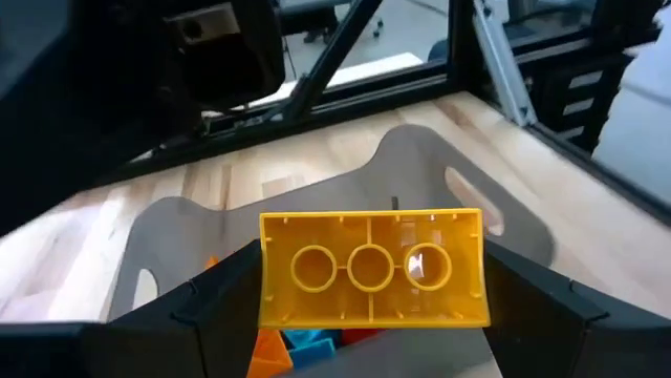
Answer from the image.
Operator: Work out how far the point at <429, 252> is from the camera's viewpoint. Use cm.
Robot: Close to 9.3 centimeters.
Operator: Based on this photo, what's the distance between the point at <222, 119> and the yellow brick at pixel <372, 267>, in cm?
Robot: ~38.8 centimeters
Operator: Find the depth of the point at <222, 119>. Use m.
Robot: I'd estimate 0.429 meters.
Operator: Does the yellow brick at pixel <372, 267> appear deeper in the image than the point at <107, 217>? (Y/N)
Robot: N
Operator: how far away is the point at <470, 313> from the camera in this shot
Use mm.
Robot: 92 millimeters or so.
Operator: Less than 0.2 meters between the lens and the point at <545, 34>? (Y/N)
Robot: N
